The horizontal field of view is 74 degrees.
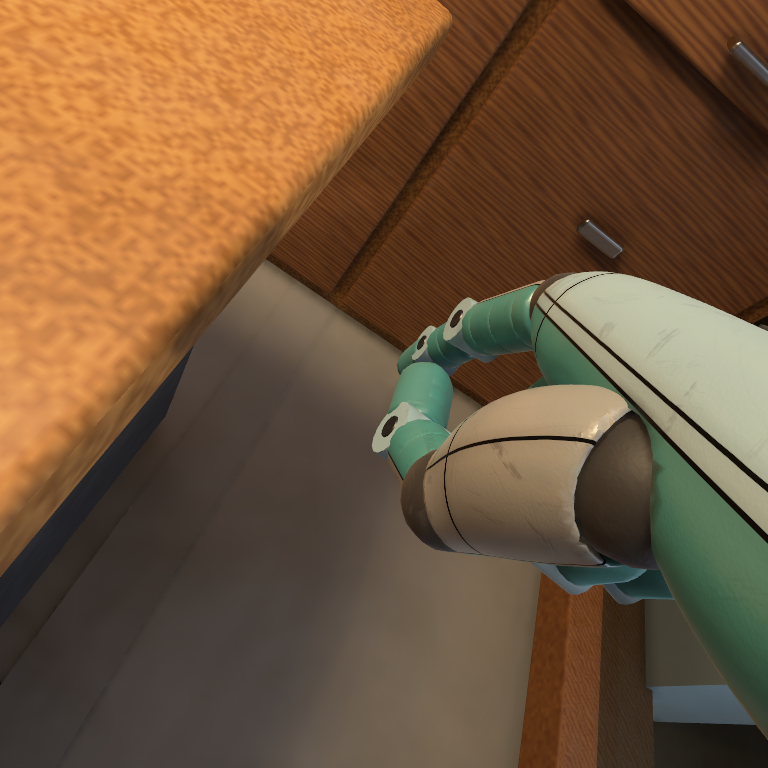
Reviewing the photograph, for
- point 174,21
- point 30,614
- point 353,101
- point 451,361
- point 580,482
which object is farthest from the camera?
point 30,614

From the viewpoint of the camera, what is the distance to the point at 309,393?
1.457m

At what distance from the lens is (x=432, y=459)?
124 millimetres

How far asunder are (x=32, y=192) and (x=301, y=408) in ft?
4.053

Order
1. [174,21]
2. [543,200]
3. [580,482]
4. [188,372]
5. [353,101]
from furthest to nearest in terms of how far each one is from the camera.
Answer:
[188,372]
[543,200]
[353,101]
[174,21]
[580,482]

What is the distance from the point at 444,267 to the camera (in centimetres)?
138.4

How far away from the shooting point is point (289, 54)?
1.091 feet

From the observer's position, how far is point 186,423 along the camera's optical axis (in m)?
1.241

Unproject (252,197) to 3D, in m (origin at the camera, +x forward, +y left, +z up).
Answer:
(0.254, 0.065, 0.093)

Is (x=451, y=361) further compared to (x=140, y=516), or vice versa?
(x=140, y=516)

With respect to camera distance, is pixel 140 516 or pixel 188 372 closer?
pixel 140 516

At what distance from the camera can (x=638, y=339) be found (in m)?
0.092

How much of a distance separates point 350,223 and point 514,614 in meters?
1.176

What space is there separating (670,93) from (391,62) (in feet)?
2.693

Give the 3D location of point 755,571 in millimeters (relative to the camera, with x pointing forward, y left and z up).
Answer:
(58, -42, -21)

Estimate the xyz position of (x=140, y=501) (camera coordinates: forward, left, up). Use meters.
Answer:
(1.107, 0.525, -0.254)

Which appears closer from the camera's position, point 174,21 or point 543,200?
point 174,21

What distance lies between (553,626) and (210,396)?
1.067m

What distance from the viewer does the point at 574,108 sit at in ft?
3.352

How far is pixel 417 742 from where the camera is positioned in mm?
1157

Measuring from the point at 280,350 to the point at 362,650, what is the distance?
80.8 cm

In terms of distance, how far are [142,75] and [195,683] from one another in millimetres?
1083

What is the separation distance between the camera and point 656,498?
0.074m
